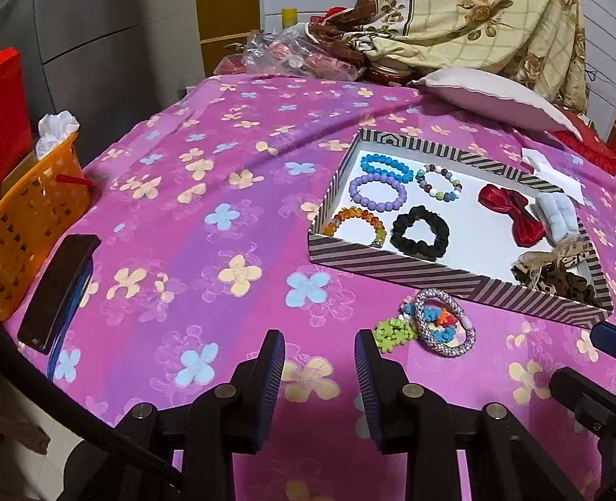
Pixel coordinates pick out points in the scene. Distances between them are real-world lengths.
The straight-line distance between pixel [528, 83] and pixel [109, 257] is 131.4 centimetres.
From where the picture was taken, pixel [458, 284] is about 20.8 centimetres away.
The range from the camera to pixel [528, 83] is 68.0 centimetres.
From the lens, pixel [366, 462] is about 14.1 centimetres away.
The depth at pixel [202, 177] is 34.4 centimetres.
